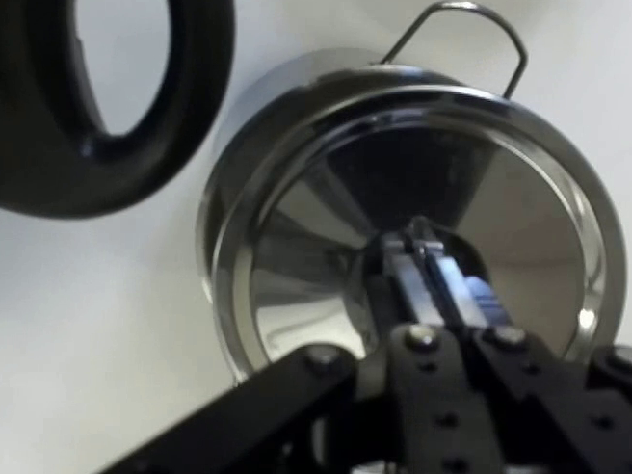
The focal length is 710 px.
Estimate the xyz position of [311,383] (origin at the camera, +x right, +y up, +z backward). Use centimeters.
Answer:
(-0.1, -2.3, -11.2)

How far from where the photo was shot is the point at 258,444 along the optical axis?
3.86 inches

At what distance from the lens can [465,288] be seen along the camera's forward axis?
15.2 centimetres

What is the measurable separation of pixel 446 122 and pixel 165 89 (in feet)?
0.262

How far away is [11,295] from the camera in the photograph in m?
0.268

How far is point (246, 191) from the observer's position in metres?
0.187

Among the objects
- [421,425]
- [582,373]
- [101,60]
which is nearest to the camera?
[421,425]

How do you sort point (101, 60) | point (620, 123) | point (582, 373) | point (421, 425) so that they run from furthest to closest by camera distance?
point (620, 123)
point (101, 60)
point (582, 373)
point (421, 425)

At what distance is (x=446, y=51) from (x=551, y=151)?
0.244 ft

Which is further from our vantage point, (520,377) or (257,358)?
(257,358)

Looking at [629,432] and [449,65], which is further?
[449,65]

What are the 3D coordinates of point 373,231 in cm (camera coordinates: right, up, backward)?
(1.5, 0.1, -19.0)

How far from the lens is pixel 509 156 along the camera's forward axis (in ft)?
0.612

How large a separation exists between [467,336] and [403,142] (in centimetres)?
6.6

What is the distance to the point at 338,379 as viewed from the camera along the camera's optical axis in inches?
4.50

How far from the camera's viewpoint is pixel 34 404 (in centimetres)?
28.6

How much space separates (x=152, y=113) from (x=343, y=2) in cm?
12.2

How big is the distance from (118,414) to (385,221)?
16.2cm

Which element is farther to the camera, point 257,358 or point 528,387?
point 257,358

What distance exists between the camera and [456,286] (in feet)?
0.495

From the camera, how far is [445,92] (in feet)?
0.598

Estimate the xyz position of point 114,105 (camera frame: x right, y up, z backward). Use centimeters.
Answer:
(-7.0, 4.6, -24.2)

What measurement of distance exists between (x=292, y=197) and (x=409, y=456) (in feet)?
0.341
